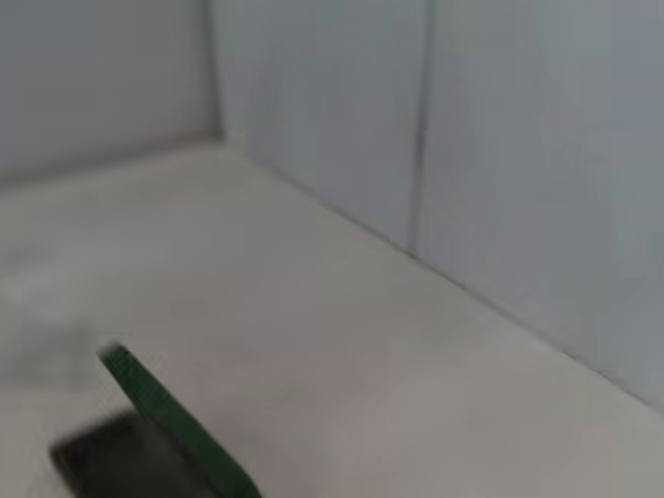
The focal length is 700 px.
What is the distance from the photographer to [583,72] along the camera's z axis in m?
0.479

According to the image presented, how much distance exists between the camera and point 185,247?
753 mm

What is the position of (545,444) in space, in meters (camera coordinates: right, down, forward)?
(0.154, 0.141, 0.505)

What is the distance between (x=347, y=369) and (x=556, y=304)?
177mm

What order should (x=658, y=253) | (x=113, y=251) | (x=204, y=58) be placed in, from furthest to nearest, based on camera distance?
(x=204, y=58), (x=113, y=251), (x=658, y=253)

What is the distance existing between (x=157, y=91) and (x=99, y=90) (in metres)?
0.076

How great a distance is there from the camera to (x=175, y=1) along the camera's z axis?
0.888 meters

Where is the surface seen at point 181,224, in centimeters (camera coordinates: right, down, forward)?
(-17.3, -2.8, 80.0)

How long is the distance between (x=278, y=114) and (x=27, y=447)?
1.585 ft

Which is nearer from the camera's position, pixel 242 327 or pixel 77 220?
pixel 242 327

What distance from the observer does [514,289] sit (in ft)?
1.969

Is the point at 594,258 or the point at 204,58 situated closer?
the point at 594,258

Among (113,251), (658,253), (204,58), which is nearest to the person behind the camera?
(658,253)

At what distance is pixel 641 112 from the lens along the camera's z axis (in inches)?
17.92

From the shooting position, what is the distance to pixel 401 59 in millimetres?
626

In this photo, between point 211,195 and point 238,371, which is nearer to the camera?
point 238,371

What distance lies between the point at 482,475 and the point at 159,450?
0.727 feet

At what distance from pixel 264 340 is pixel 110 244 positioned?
0.826 feet

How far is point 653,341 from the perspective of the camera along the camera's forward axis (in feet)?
1.661

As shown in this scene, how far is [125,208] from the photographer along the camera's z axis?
0.834m

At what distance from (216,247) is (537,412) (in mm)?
379

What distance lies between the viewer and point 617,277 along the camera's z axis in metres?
0.512

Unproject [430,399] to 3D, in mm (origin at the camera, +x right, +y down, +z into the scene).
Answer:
(77, 117, 543)
